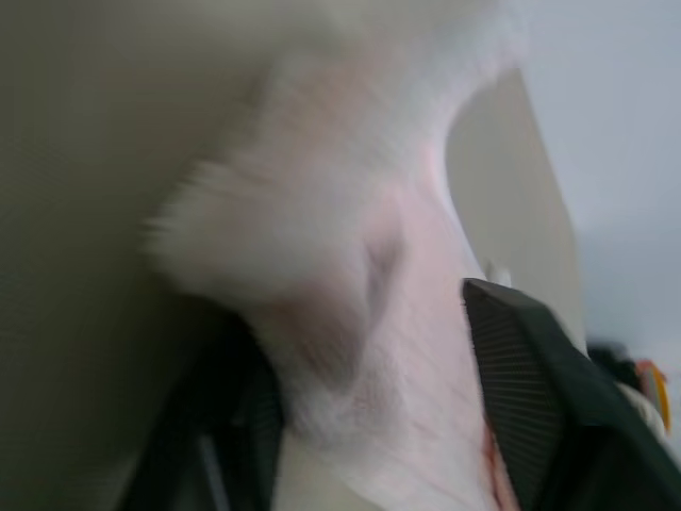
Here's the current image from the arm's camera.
**Question:** the depth at pixel (466, 287)?
A: 0.057 meters
B: 0.092 meters
**Answer:** B

**Question:** I'd like the distance from the camera to pixel (5, 235).
A: 0.063 meters
B: 0.035 meters
**Answer:** A

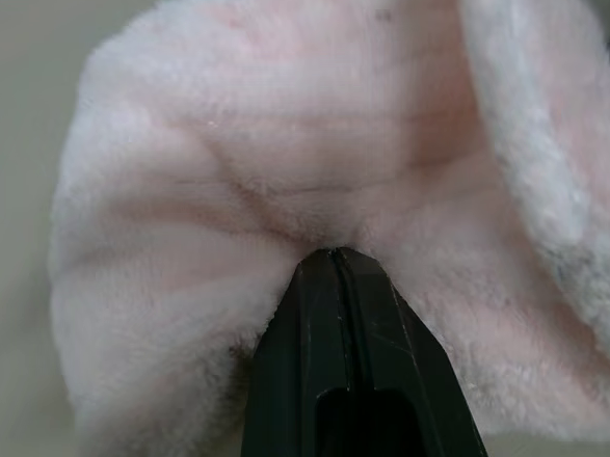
**Question:** the depth at pixel (93, 285)?
A: 0.037 meters
B: 0.017 meters
C: 0.080 meters
**Answer:** C

**Question:** I'd like the distance from the camera to pixel (147, 139).
A: 0.168 meters
B: 0.085 meters
**Answer:** B

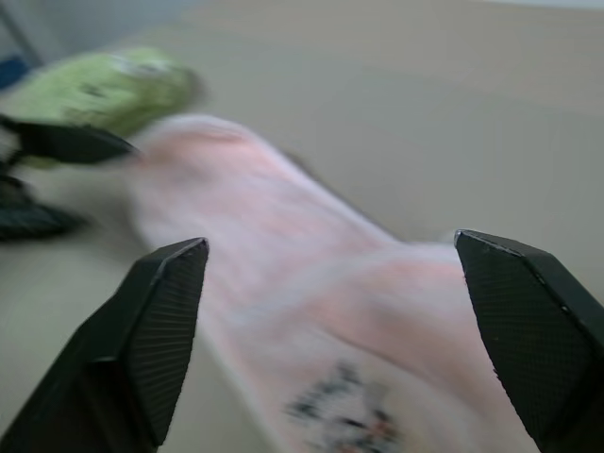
**Question:** the depth at pixel (257, 306)?
A: 0.422 meters
B: 0.905 meters
C: 0.092 meters
D: 0.197 meters
**Answer:** D

**Question:** I'd like the distance from the camera to pixel (472, 277).
A: 0.320 meters
B: 0.094 meters
C: 0.051 meters
D: 0.174 meters
**Answer:** B

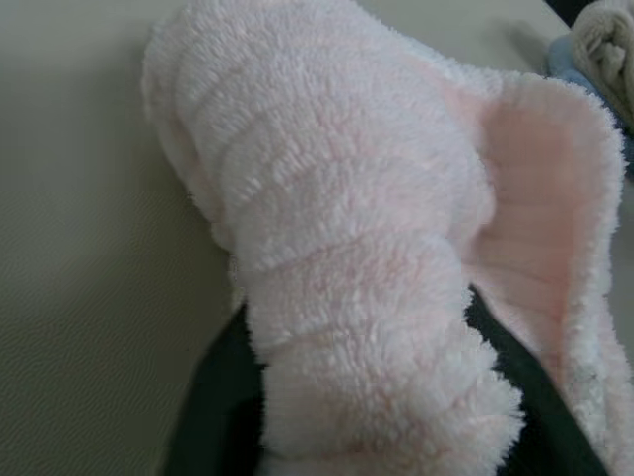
**Question:** the depth at pixel (501, 102)?
A: 0.036 meters
B: 0.065 meters
C: 0.117 meters
D: 0.211 meters
**Answer:** C

**Question:** I'd like the distance from the camera to pixel (140, 299).
A: 0.096 meters
B: 0.151 meters
C: 0.038 meters
D: 0.060 meters
**Answer:** A

